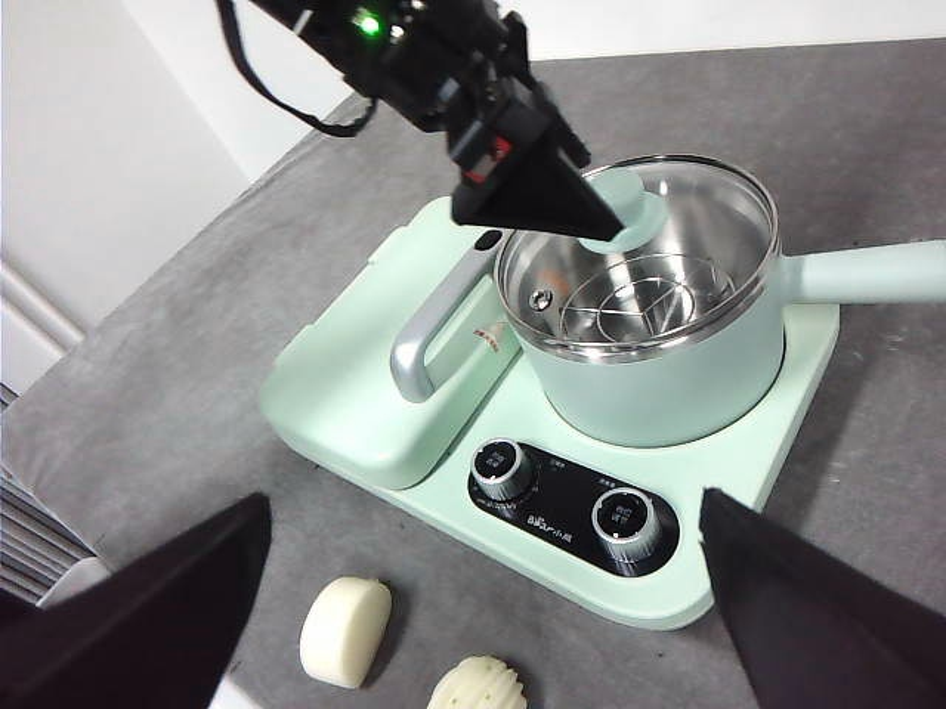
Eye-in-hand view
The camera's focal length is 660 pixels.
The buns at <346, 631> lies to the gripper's left.
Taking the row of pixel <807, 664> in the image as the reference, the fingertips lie above it.
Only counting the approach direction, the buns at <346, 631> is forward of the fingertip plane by 0.21 metres.
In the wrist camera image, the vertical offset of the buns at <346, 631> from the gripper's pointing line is 0.23 metres down.
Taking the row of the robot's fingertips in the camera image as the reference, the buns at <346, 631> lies below it.
